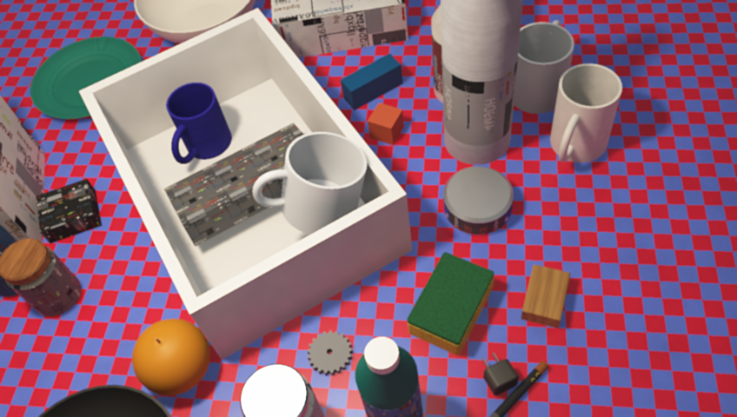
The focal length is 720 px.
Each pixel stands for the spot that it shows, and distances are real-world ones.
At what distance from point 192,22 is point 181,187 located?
367 millimetres

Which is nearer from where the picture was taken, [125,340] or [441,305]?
[441,305]

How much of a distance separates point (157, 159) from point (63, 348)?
0.287m

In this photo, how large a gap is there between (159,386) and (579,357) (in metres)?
0.452

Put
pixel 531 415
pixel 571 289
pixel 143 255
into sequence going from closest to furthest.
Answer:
pixel 531 415
pixel 571 289
pixel 143 255

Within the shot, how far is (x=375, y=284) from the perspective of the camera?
85.9 centimetres

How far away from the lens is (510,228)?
2.895ft

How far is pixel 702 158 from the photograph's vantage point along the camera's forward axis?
35.87 inches

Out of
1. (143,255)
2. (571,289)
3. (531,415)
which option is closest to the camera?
(531,415)

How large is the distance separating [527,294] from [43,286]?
1.818ft

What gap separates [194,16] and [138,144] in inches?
10.56

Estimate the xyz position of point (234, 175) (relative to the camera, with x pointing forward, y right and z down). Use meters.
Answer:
(0.909, -0.170, -0.042)

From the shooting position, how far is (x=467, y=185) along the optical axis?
88.3 cm

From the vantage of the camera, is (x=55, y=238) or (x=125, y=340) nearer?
(x=125, y=340)

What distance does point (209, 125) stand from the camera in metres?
0.946

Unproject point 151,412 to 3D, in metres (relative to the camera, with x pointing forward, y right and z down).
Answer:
(0.763, -0.231, 0.217)

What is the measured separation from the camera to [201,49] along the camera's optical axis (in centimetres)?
96.3

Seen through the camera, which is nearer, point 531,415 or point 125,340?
point 531,415

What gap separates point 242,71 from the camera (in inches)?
40.49

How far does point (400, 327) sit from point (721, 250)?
386 millimetres

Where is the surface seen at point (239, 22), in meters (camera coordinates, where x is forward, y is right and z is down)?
(0.969, -0.175, -0.252)

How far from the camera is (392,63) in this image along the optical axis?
3.305 feet

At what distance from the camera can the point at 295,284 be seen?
793 mm
